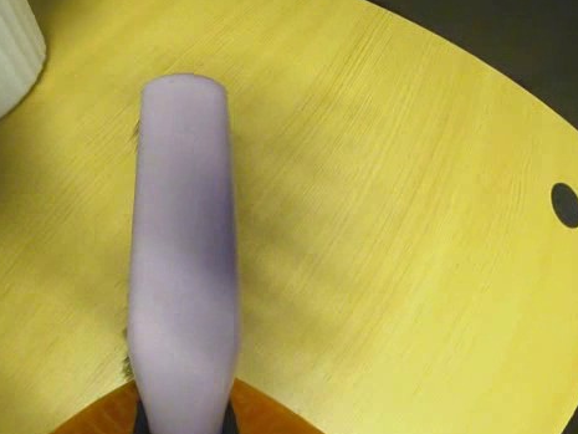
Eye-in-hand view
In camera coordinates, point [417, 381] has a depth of 20.0 centimeters.
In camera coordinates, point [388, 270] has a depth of 22.0 centimeters.
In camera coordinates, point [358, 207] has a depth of 23.0 centimeters.
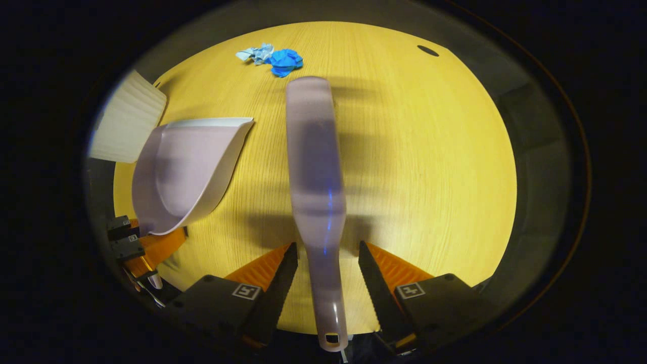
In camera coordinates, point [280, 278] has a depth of 9.1 centimeters.
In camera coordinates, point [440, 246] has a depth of 13.8 centimeters.
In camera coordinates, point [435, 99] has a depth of 15.5 centimeters.
